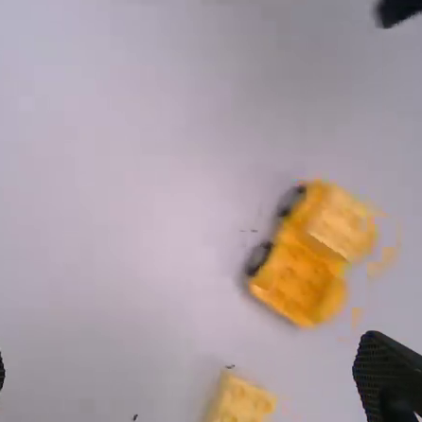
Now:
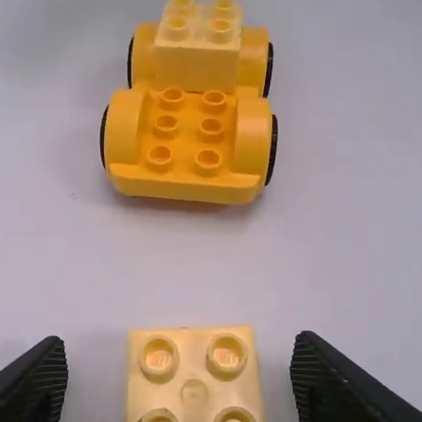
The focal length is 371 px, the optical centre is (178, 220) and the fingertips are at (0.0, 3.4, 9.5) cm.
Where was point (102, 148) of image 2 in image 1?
[253, 270]
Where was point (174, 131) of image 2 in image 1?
[291, 280]
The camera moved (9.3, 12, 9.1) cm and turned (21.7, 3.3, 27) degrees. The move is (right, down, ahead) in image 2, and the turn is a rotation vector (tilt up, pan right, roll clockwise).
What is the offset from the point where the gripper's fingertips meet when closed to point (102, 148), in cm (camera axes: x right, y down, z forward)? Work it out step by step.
In image 1: (253, 270)
Lens distortion: small
With the camera's turn undone = (253, 270) rotated by (-21.7, -3.3, -27) degrees = (289, 380)
Shift in y = 380 - 148 = 232 px
Pixels from centre = 380 - 220 = 160 px
Depth = (focal length * move down - pixels from centre * move ahead) / shift = (371 * 12 - 160 * 9.1) / 232 = (4452 - 1456) / 232 = 2996 / 232 = 12.9 cm
Right of the camera = (x - centre x) * depth / focal length = (102 - 178) * 12.9 / 371 = -2.6 cm
Down from the camera = (y - centre y) * depth / focal length = (148 - 220) * 12.9 / 371 = -2.5 cm
From the fingertips = (right, down, depth) - fingertips = (-2.6, -2.5, 12.9) - (0.0, 3.4, 9.5) = (-2.6, -5.9, 3.4) cm
Between the fingers? no
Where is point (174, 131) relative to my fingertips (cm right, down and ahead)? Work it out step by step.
In image 1: (291, 280)
Lens distortion: small
With the camera's turn undone = (291, 280) rotated by (-21.7, -3.3, -27) degrees = (331, 370)
Shift in y = 370 - 131 = 239 px
Pixels from centre = 370 - 220 = 150 px
Depth = (focal length * move down - pixels from centre * move ahead) / shift = (371 * 12 - 150 * 9.1) / 239 = (4452 - 1365) / 239 = 3087 / 239 = 12.9 cm
Right of the camera = (x - centre x) * depth / focal length = (174 - 178) * 12.9 / 371 = -0.1 cm
Down from the camera = (y - centre y) * depth / focal length = (131 - 220) * 12.9 / 371 = -3.1 cm
From the fingertips = (right, down, depth) - fingertips = (-0.1, -3.1, 12.9) - (0.0, 3.4, 9.5) = (-0.1, -6.5, 3.4) cm
Between the fingers? no
